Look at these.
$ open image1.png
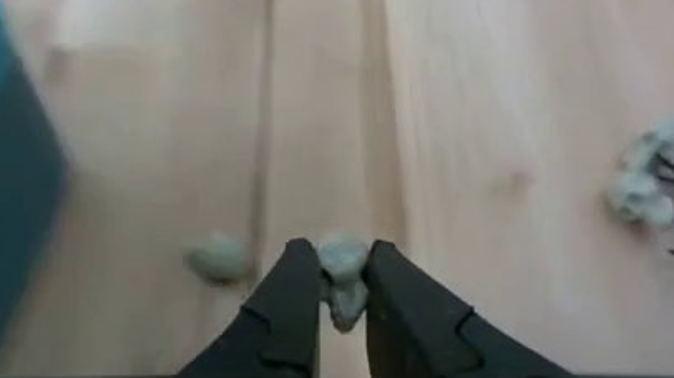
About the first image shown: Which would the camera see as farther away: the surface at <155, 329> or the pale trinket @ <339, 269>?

the surface at <155, 329>

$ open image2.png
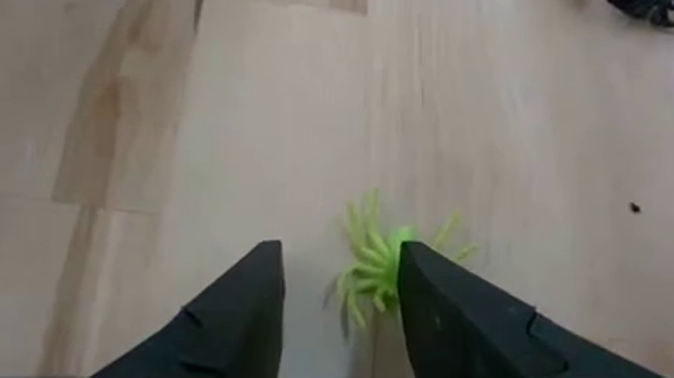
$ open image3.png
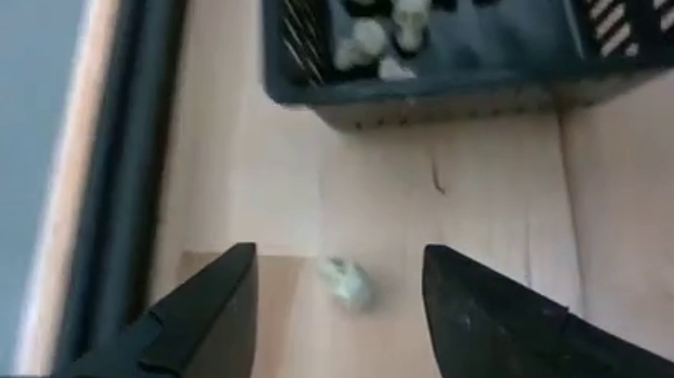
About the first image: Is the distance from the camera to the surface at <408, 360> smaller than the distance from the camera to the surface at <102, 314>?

yes

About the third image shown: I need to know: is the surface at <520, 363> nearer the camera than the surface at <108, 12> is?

yes

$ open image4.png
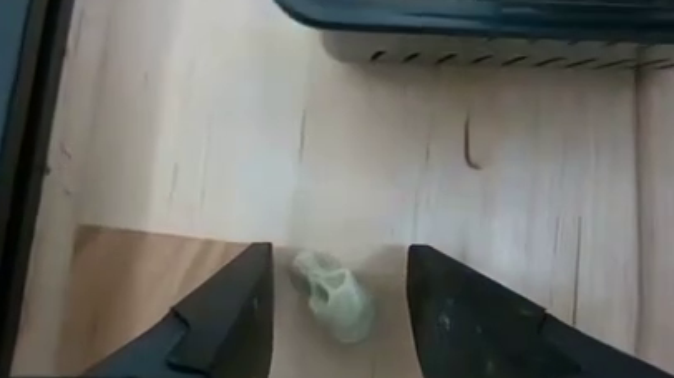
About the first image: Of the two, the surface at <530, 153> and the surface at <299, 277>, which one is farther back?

the surface at <530, 153>

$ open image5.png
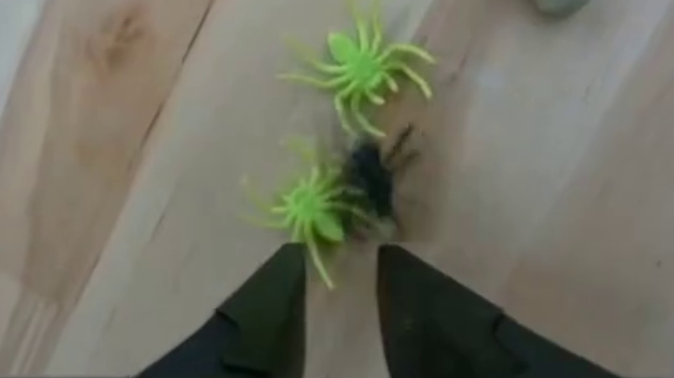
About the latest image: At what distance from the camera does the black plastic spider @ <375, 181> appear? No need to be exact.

127 millimetres

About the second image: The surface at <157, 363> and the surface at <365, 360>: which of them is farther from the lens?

the surface at <365, 360>

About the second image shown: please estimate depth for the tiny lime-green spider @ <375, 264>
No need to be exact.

111 millimetres

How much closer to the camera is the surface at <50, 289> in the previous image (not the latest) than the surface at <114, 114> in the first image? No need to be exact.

77 millimetres

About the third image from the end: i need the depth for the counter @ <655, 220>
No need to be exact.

166 millimetres

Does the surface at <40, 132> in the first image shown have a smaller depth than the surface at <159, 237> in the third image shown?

yes

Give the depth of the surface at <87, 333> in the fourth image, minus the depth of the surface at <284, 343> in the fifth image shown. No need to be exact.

38 millimetres

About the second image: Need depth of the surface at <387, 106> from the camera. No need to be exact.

126 millimetres

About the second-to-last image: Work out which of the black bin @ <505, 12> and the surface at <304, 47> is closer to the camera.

the black bin @ <505, 12>

